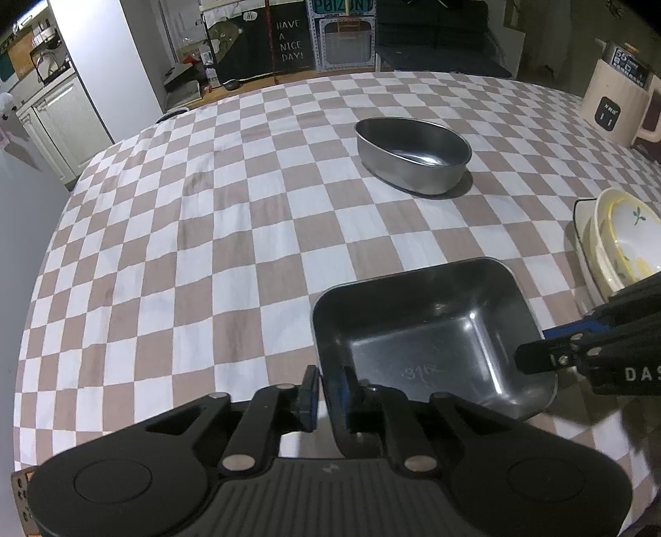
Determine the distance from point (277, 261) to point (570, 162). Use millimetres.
391 millimetres
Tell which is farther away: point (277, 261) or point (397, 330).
point (277, 261)
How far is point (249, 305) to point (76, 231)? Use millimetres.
283 millimetres
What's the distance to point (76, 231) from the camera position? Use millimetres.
281 millimetres
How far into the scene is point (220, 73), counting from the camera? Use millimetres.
1350 millimetres
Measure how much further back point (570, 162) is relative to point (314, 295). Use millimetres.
69 millimetres
